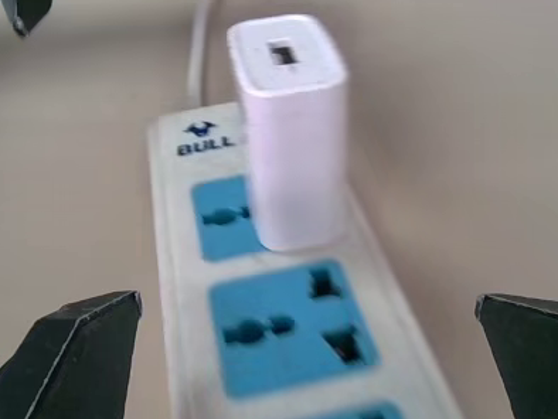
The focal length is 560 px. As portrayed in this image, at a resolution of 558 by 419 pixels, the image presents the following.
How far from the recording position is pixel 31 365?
2.60 inches

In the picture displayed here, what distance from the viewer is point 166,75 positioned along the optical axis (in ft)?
1.000

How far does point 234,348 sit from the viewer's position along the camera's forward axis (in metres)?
0.130

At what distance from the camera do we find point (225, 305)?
14.0cm

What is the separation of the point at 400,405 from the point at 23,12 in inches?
6.17

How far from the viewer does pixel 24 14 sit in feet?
0.570

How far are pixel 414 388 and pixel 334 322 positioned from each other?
0.024 meters

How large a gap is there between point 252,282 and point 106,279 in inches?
3.24

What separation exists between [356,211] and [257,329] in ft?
0.158

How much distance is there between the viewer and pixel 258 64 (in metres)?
0.134

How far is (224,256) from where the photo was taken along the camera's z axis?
15.2cm

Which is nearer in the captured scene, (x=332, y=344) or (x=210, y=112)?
(x=332, y=344)

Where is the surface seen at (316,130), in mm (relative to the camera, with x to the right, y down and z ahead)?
(9, -18, 131)

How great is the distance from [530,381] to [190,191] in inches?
4.45

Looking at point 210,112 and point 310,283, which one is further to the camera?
point 210,112

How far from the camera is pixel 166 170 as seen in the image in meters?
0.182

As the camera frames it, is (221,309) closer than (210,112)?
Yes

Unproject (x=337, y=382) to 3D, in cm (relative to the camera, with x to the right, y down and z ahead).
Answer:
(1.3, 3.9, 12.2)

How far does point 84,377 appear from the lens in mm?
72

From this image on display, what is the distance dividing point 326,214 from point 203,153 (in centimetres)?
5.8

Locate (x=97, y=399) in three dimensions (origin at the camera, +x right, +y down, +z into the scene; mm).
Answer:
(-25, 27, 76)
